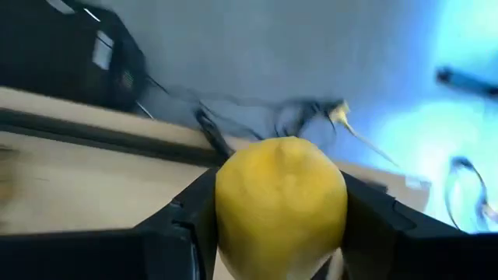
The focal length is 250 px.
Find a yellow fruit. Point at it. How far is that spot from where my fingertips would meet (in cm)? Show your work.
Where the fingertips would meet: at (273, 183), depth: about 10.9 cm
Yellow fruit: at (282, 194), depth: about 7.6 cm
Forward = object depth - fingertip depth = 7.6 - 10.9 = -3.3 cm
Right of the fingertips: about -0.1 cm
Down from the fingertips: about -0.2 cm
Total distance = sqrt(forward^2 + right^2 + down^2) = sqrt((-3.3)^2 + (-0.1)^2 + (-0.2)^2) = 3.3 cm
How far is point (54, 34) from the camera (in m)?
0.251
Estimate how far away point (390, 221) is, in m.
0.063
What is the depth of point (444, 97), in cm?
103.7
